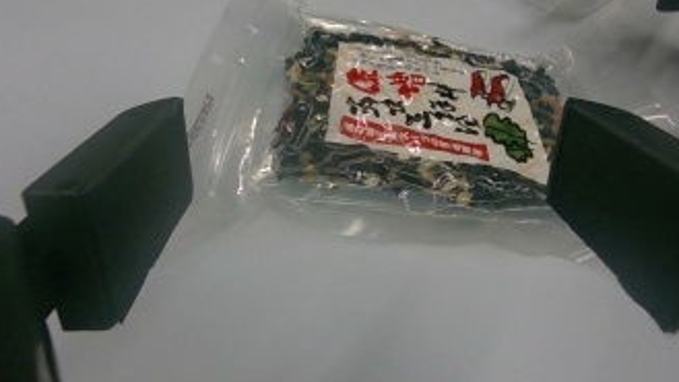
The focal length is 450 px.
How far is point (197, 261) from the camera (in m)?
0.182
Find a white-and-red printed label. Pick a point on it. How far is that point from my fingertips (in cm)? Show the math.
Where the fingertips would meet: at (360, 115), depth ≈ 10.8 cm
White-and-red printed label: at (426, 108), depth ≈ 25.0 cm
Forward = object depth − fingertip depth = 25.0 − 10.8 = 14.2 cm
Right of the fingertips ≈ 4.3 cm
Down from the fingertips ≈ -1.0 cm
Straight-line distance = √(forward² + right² + down²) = √(14.2² + 4.3² + (-1.0)²) = 14.9 cm
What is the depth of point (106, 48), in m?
0.278
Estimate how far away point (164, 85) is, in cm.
26.0
